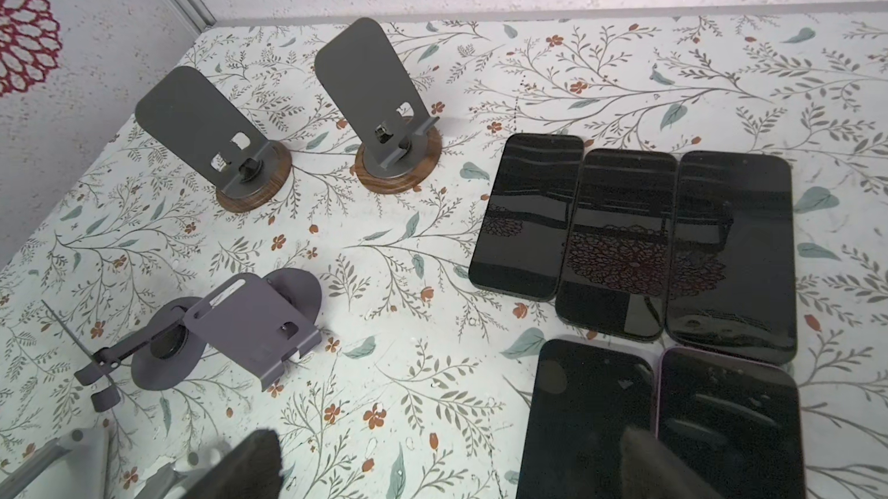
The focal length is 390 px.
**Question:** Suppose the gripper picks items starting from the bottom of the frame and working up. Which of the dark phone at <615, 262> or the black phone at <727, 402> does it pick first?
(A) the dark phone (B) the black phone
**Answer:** B

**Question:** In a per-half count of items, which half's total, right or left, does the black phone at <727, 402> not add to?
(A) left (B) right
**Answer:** A

